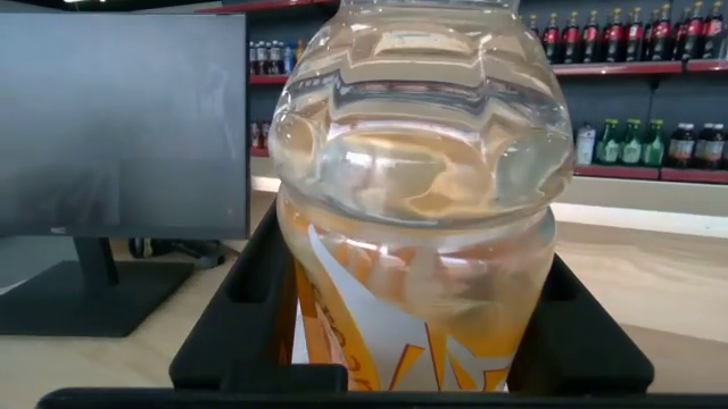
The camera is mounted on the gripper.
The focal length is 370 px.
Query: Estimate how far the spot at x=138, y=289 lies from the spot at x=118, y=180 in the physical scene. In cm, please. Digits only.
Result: 16.7
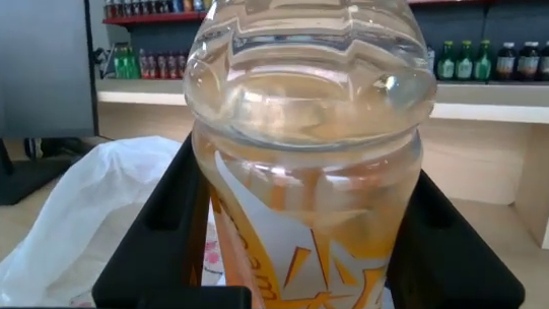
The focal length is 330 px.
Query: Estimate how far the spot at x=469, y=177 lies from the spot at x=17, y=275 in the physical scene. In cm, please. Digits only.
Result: 60.8
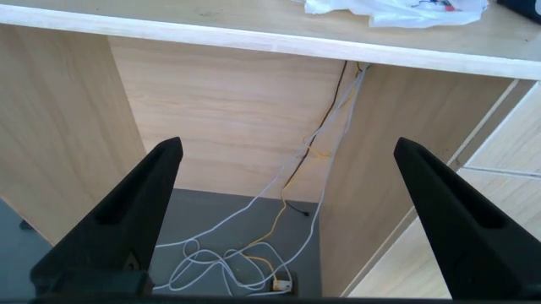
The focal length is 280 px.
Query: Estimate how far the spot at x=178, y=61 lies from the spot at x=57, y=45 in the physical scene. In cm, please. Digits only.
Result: 29.6
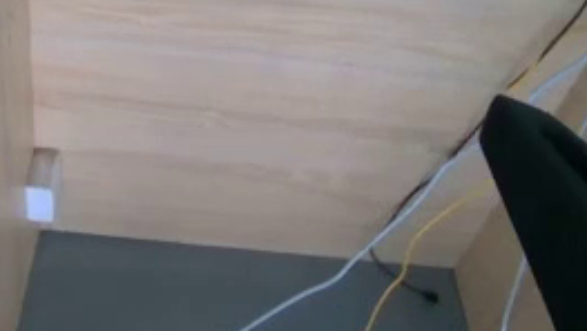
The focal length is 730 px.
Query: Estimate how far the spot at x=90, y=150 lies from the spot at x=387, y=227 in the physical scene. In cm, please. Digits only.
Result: 50.9
